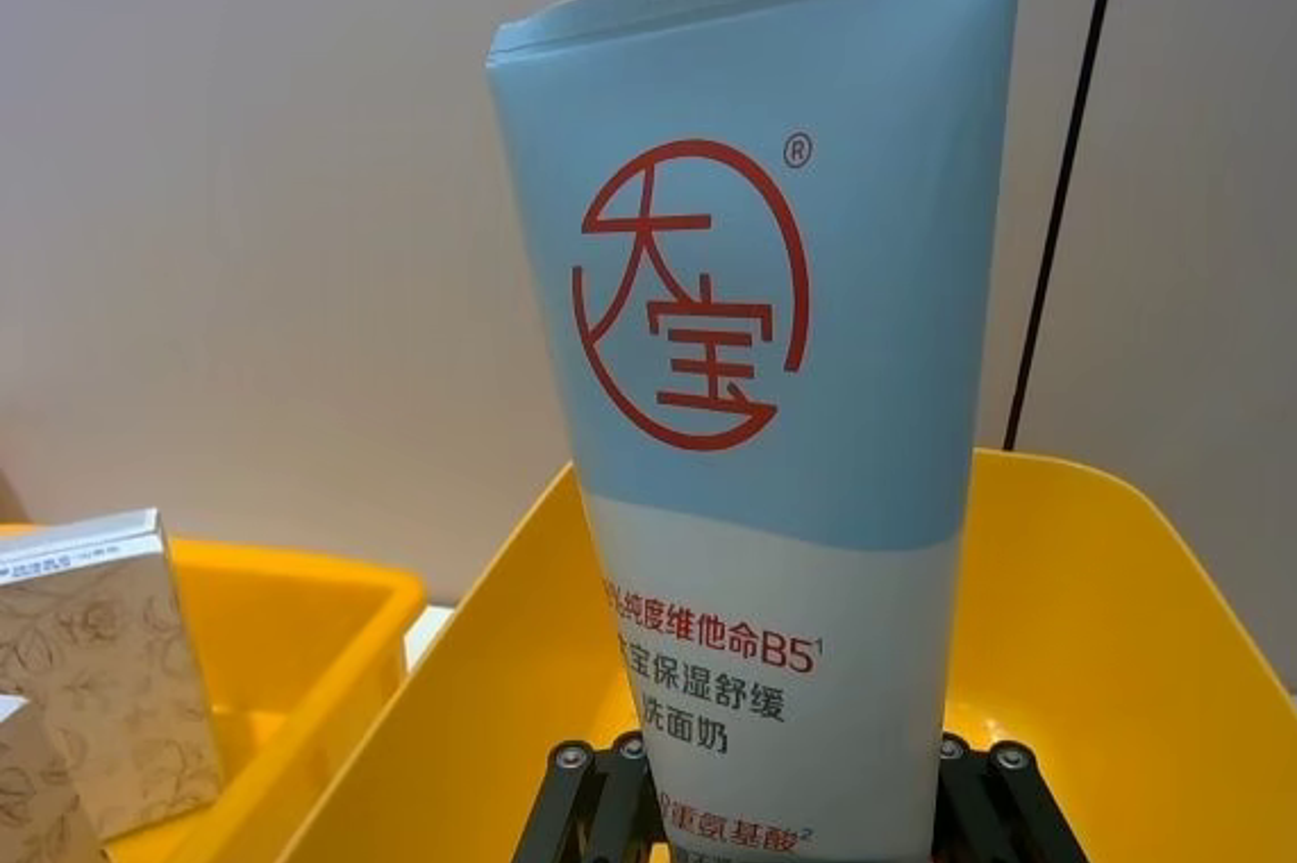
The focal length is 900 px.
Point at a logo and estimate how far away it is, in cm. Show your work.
Location: (693, 355)
Opposite edges: (690, 139), (690, 448)
Size in the image = 448 − 139 = 309 px
Real size ≈ 3.5 cm
Depth = focal length × real size ÷ size in the image = 900 × 3.5 ÷ 309 = 10.2 cm
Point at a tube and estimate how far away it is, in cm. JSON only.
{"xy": [755, 141], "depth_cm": 9.2}
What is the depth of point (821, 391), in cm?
10.0
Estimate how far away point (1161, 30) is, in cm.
29.6
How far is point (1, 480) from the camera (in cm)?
42.3
